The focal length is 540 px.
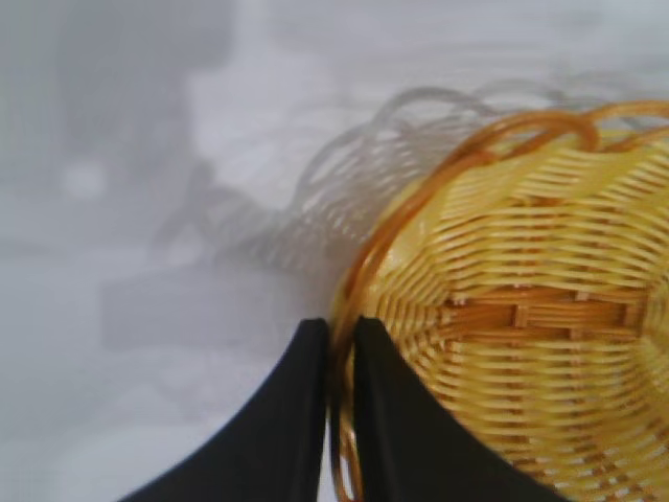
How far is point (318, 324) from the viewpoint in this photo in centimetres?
11.4

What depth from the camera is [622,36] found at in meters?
0.149

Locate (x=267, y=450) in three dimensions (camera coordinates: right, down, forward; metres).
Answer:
(-0.010, 0.028, 0.071)

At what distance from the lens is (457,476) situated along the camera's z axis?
6.5 centimetres

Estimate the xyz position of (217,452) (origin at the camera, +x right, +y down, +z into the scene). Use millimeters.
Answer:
(-16, 28, 71)

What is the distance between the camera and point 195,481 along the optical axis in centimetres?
6.3

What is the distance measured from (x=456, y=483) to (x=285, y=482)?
20 mm

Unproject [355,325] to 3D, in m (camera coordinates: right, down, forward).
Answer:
(0.003, 0.019, 0.115)

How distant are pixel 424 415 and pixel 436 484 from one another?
0.065 feet

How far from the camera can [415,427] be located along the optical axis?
0.078 meters

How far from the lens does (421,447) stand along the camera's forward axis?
2.86 inches

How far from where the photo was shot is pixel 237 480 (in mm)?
63

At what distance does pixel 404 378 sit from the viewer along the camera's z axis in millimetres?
94

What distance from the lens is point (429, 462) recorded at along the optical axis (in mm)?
68
